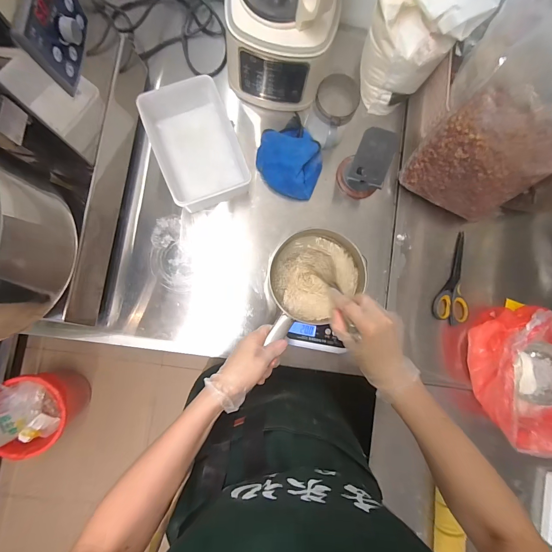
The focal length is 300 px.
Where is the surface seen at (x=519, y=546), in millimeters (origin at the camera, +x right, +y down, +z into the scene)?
(247, 274, 306)

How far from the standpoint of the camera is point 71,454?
4.298 ft

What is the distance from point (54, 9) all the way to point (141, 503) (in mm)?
586

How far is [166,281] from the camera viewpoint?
59.1 cm

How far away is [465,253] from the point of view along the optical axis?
1257mm

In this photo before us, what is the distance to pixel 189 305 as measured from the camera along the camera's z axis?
60.3cm

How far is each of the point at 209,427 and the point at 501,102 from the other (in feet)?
2.092

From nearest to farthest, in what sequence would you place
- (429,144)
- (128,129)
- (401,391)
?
1. (401,391)
2. (429,144)
3. (128,129)

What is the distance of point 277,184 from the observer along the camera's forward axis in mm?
605

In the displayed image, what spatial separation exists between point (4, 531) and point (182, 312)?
149.4cm

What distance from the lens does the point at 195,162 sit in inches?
24.18

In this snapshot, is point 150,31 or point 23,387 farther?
point 23,387

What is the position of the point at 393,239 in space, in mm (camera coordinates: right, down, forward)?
(248, -77, 637)

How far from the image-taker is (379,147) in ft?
1.803

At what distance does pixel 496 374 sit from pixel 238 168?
63.6 cm

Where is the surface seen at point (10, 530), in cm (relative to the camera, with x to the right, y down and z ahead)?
(-109.6, 105.1, 124.5)

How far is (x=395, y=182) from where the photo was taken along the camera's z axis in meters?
0.652

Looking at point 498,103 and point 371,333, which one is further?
point 498,103

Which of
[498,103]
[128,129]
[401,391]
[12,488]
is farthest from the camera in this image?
[12,488]

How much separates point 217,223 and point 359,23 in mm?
528

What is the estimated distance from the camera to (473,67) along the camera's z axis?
0.491 metres

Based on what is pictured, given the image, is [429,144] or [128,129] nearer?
[429,144]

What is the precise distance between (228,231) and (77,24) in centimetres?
37.2
